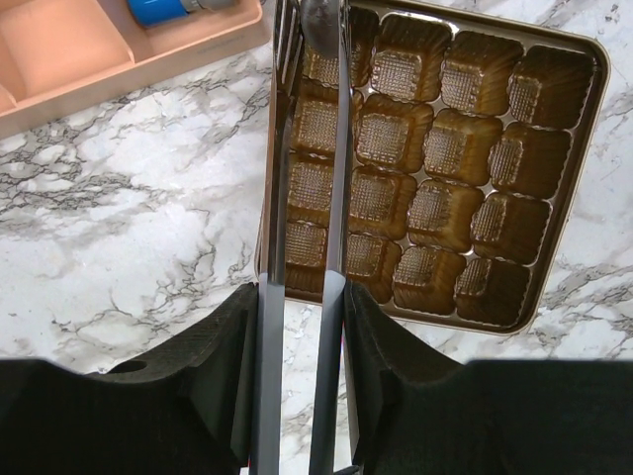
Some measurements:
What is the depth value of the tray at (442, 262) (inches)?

11.2in.

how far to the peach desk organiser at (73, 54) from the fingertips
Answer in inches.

9.0in.

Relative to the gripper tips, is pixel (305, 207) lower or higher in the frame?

Higher.

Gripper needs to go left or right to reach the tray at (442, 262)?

Right.

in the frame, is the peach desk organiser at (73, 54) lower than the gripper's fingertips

No.

